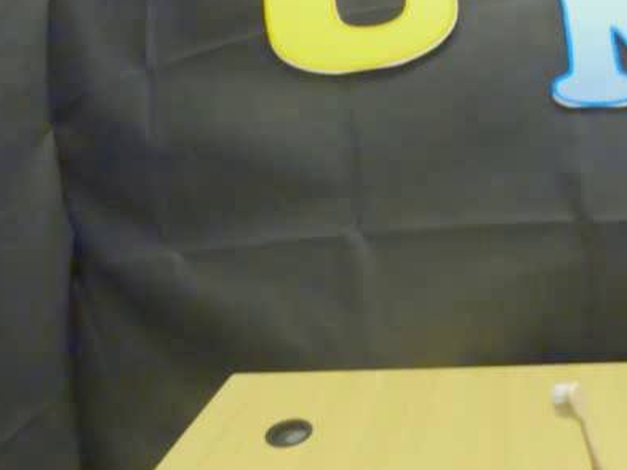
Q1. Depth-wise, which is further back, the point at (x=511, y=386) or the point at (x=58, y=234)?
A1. point at (x=58, y=234)

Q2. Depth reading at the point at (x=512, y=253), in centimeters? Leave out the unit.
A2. 65.2

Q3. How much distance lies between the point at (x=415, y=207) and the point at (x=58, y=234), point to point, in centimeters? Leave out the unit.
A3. 64.9

